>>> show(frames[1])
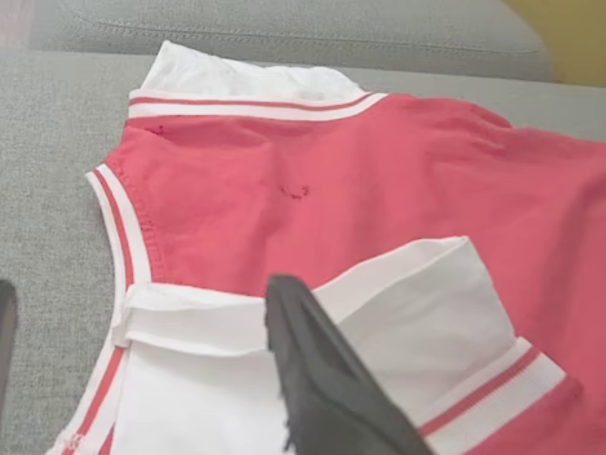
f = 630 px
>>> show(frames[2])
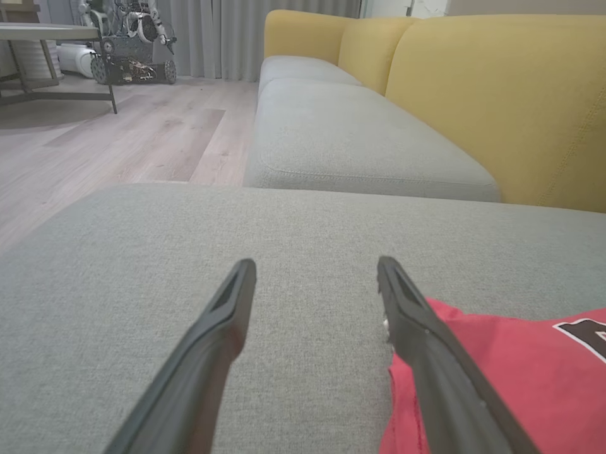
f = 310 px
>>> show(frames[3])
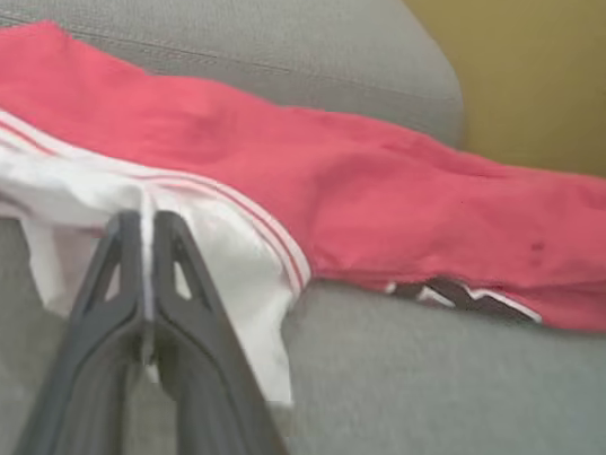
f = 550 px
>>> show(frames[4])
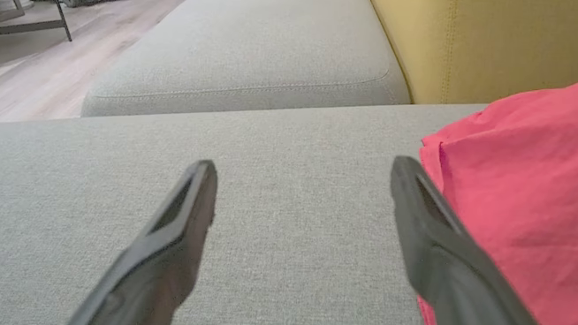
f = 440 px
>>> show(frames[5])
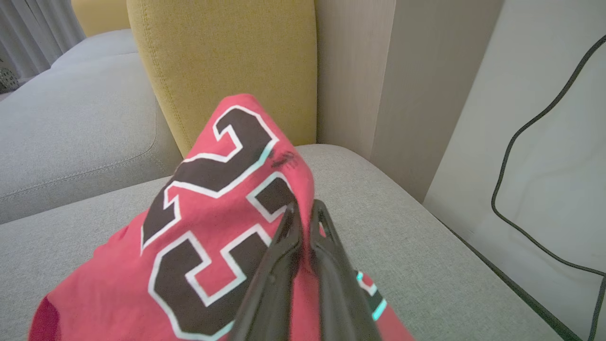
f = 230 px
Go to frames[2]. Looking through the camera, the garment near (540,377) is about 6.4 inches away.
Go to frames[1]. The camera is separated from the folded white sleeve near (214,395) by 7.9 inches.
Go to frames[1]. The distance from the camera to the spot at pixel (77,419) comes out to 7.4 inches.
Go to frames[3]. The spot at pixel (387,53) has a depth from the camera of 21.1 inches.
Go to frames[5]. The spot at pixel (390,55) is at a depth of 12.9 inches.
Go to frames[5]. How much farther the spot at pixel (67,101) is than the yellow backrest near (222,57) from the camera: 9.8 inches.
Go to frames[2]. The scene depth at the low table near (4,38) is 56.0 inches.
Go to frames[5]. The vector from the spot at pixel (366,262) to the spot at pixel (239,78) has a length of 14.0 inches.
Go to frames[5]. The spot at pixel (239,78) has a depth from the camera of 15.7 inches.
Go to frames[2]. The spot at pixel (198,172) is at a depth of 53.0 inches.
